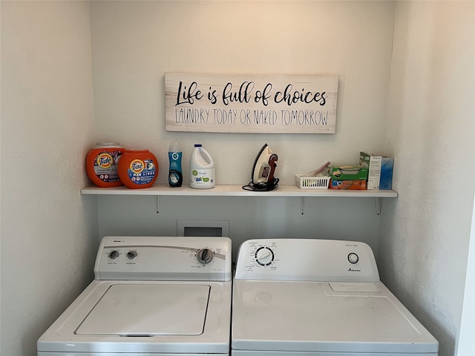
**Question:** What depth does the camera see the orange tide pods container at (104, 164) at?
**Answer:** 9.6 ft.

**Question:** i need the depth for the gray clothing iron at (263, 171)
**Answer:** 9.7 ft.

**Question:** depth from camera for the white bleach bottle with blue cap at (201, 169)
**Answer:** 9.6 ft.

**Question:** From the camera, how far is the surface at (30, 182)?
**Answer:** 7.9 ft.

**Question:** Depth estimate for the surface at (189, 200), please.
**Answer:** 10.2 ft.

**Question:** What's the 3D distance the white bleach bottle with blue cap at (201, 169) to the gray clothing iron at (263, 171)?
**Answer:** 1.1 ft.

